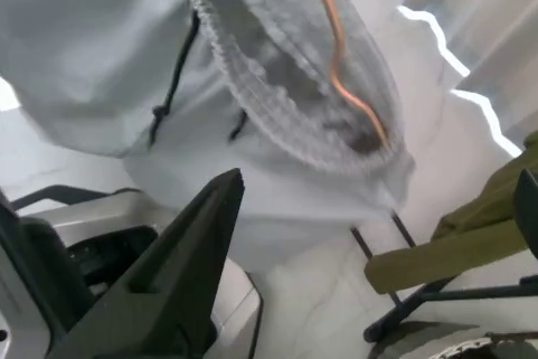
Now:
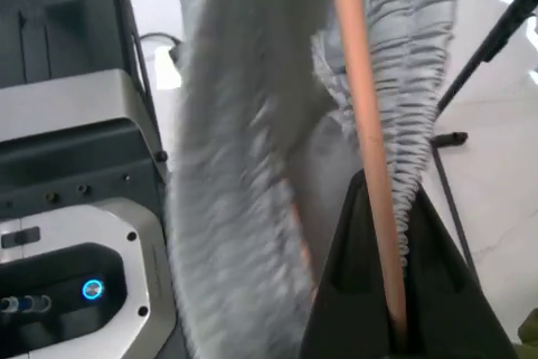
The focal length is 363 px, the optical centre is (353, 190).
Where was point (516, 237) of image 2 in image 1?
[420, 165]
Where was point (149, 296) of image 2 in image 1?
[1, 319]
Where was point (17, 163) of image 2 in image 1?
out of view
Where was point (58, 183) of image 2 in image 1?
out of view
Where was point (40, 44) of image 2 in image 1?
out of view
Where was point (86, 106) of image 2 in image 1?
out of view
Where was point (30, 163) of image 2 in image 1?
out of view
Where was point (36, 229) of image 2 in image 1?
out of view
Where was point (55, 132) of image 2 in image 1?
out of view
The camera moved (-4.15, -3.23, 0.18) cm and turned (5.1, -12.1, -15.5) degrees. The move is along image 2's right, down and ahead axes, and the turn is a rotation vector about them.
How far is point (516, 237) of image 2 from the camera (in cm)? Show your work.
In image 1: (420, 165)
Lens distortion: small
Without the rotation = (420, 165) rotated by (-5.1, 12.1, 15.5) degrees = (503, 227)
Shift in x = 503 − 516 = -13 px
Pixels from centre = 503 − 353 = 150 px
Depth = (focal length × move right − pixels from centre × move ahead) / shift = (363 × (-4.15) − 150 × 0.18) / (-13) = (-1506.45 − 27) / (-13) = -1533.45 / (-13) = 118.0 cm
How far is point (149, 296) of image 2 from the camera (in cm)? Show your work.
In image 1: (1, 319)
Lens distortion: too large to triangulate
Estimated depth ≈ 28.0 cm
